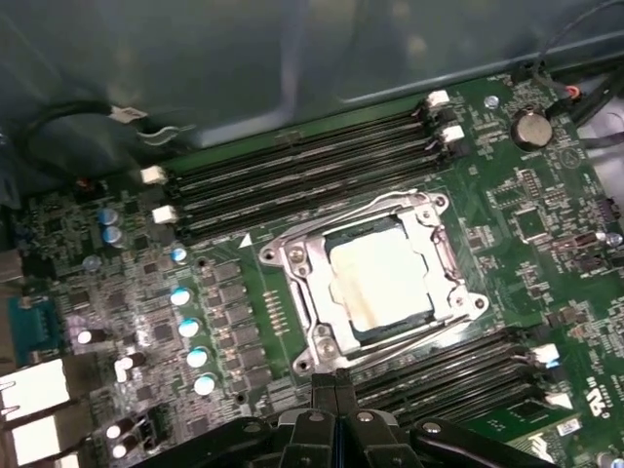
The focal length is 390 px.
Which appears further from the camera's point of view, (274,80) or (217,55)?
(274,80)

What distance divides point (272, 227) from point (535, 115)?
159 mm

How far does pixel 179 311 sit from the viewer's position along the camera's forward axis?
0.18m

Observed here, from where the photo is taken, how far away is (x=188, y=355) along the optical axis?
0.17m

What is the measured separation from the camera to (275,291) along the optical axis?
189mm

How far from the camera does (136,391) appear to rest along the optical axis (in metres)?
0.17

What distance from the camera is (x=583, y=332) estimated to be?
0.649 feet

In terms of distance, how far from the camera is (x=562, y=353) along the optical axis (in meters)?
0.20

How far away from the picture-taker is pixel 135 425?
0.17 m

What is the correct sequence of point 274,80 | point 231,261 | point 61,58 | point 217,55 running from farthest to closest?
point 231,261 > point 274,80 > point 217,55 > point 61,58

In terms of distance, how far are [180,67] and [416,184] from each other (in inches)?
5.00

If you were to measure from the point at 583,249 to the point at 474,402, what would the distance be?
9.8cm

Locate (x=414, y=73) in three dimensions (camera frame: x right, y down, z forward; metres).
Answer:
(0.054, -0.085, 0.199)

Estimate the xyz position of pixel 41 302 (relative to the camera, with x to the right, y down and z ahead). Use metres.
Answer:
(-0.123, 0.030, 0.176)

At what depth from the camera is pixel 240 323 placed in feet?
0.59

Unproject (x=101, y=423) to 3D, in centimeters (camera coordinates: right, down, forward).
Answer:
(-9.3, 8.3, 17.1)

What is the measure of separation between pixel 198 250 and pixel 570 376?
0.20 meters

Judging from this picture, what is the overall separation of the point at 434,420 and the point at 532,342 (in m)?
0.10

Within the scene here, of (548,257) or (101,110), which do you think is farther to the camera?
(548,257)

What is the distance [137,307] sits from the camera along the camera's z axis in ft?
0.60

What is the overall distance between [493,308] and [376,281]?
0.07 meters

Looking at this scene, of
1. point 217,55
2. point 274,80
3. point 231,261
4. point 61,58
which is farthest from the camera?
point 231,261

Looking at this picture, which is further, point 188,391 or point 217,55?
point 188,391
